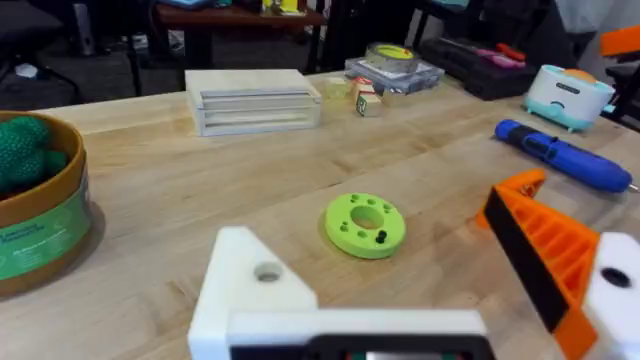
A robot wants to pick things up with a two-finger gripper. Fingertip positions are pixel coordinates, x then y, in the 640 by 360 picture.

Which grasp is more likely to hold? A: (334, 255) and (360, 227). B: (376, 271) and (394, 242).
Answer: A

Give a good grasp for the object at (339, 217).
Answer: [[312, 212], [368, 226]]

